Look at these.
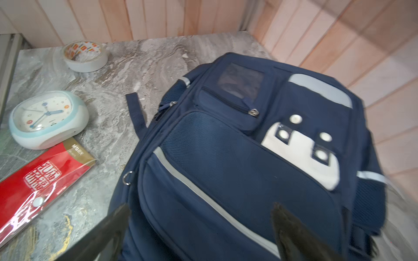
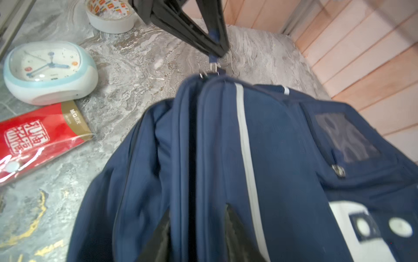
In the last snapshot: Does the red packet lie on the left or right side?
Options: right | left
left
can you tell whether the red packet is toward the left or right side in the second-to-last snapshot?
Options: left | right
left
